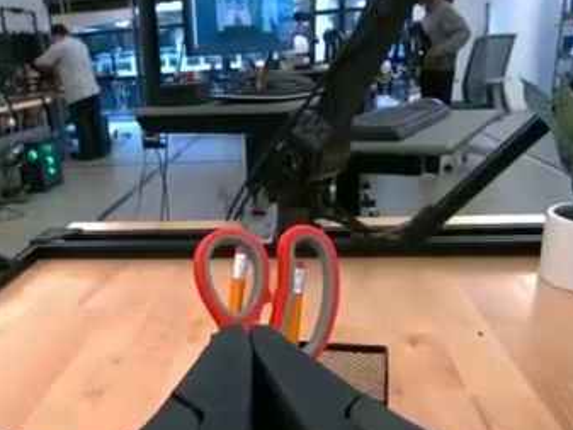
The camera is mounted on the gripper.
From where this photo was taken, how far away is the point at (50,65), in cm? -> 465.0 cm.
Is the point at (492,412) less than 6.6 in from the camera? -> No.
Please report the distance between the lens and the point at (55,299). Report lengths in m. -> 0.603 m.
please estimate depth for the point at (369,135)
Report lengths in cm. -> 115.4 cm.
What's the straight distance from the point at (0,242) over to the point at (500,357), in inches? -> 128.6 in.
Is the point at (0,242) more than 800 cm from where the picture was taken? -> No.
